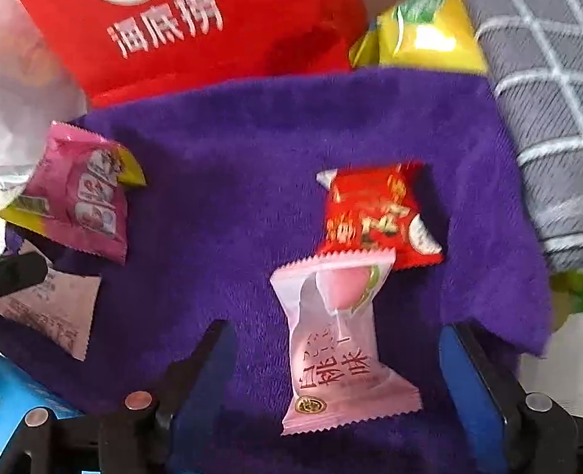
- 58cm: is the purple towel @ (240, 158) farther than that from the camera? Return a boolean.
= false
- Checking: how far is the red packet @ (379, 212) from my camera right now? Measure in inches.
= 6.2
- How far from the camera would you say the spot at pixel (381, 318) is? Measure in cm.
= 14.9
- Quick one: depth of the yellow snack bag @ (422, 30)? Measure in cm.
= 18.9
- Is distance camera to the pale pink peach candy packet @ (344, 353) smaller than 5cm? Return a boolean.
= false
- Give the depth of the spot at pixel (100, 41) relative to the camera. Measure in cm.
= 22.2
